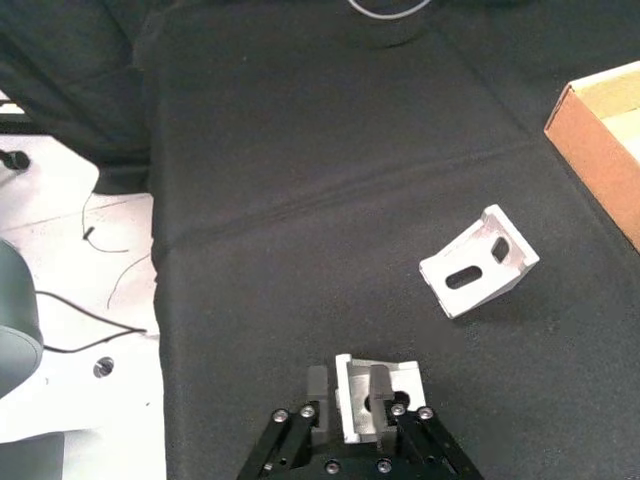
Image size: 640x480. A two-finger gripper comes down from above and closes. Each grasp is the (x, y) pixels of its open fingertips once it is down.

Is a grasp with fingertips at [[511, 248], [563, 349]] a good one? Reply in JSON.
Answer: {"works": false, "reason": "finger_hits_object"}

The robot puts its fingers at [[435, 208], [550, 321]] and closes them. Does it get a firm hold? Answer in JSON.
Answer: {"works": true}

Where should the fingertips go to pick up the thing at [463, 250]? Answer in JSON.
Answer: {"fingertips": [[449, 224], [510, 314]]}

